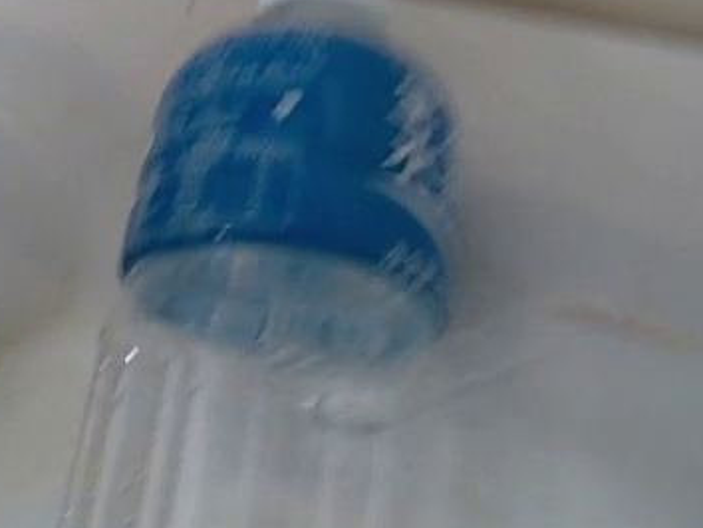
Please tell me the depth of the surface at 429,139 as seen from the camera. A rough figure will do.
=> 6 in
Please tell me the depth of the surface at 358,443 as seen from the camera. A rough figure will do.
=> 7 in
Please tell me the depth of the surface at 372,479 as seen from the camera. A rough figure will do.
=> 6 in
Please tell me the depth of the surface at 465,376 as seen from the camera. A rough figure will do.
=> 7 in
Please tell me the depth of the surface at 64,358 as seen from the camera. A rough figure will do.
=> 8 in
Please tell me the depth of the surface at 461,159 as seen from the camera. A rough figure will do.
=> 7 in
